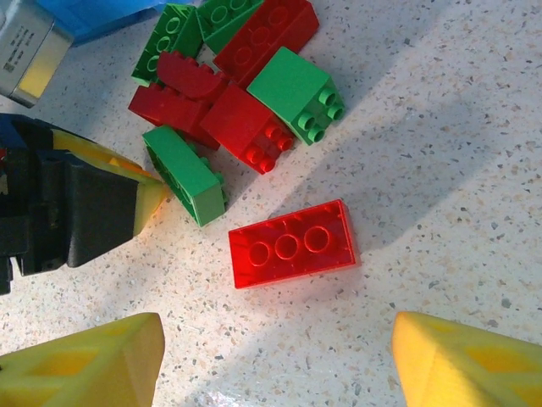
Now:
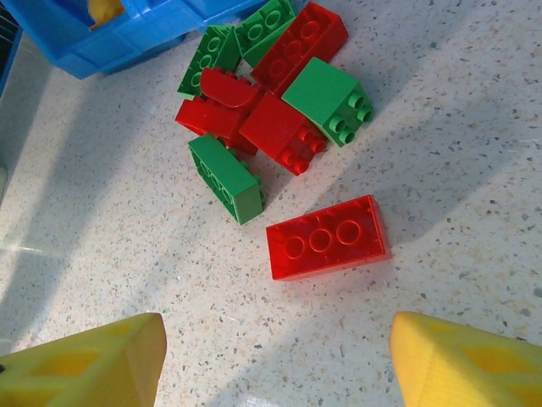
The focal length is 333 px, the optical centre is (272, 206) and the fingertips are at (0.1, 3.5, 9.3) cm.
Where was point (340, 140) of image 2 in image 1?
[309, 138]
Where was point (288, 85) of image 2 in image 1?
[254, 75]
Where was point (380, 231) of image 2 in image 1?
[350, 239]
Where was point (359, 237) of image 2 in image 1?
[328, 245]
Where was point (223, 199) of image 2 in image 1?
[181, 198]
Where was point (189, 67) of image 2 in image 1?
[145, 49]
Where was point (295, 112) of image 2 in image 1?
[261, 106]
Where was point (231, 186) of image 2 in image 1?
[190, 185]
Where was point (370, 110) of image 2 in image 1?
[341, 108]
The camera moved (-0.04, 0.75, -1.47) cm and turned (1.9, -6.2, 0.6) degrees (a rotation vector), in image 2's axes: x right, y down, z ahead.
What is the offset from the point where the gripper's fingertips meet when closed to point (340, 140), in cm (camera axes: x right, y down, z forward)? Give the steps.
In image 1: (309, 138)
Lens distortion: small
Corrected for the turn = (309, 138) rotated by (-1.9, 6.2, -0.6) degrees = (345, 148)
Shift in y = 148 − 140 = 8 px, too small to triangulate
Depth ≈ 20.0 cm
Right of the camera = (x − centre x) × depth / focal length = (340 − 272) × 20.0 / 333 = 4.1 cm
Down from the camera = (y − centre y) × depth / focal length = (140 − 206) × 20.0 / 333 = -4.0 cm
Offset = (right, down, depth) − fingertips = (4.1, -4.0, 20.0) − (0.1, 3.5, 9.3) = (4.0, -7.5, 10.7) cm
Between the fingers? no
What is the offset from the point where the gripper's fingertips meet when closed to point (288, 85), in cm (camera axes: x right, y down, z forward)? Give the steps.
In image 1: (254, 75)
Lens distortion: small
Corrected for the turn = (254, 75) rotated by (-1.9, 6.2, -0.6) degrees = (289, 88)
Shift in y = 88 − 85 = 3 px, too small to triangulate
Depth ≈ 22.0 cm
Right of the camera = (x − centre x) × depth / focal length = (288 − 272) × 22.0 / 333 = 1.1 cm
Down from the camera = (y − centre y) × depth / focal length = (85 − 206) × 22.0 / 333 = -8.0 cm
Offset = (right, down, depth) − fingertips = (1.1, -8.0, 22.0) − (0.1, 3.5, 9.3) = (1.0, -11.5, 12.7) cm
Between the fingers? no
